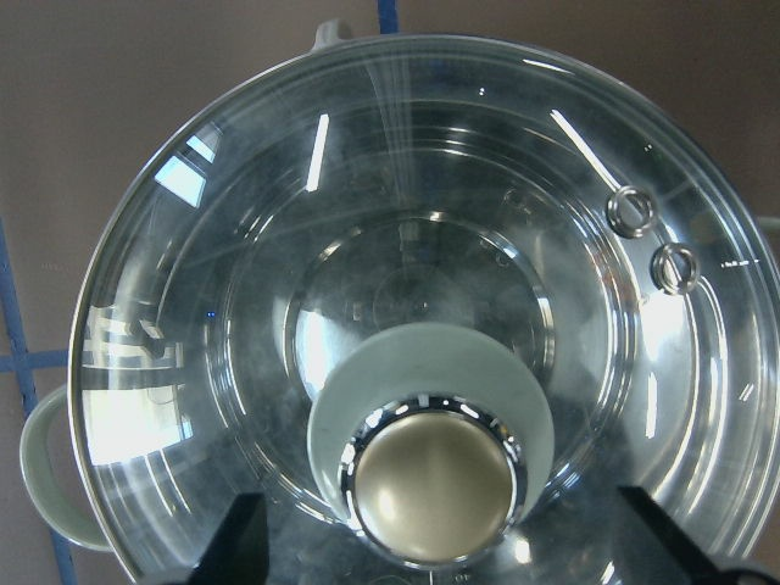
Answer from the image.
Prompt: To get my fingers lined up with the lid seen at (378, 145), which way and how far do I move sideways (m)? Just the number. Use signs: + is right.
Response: -0.018

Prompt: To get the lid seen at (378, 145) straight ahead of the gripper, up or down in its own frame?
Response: up

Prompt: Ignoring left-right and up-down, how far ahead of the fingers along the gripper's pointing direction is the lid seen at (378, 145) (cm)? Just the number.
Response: 7.3

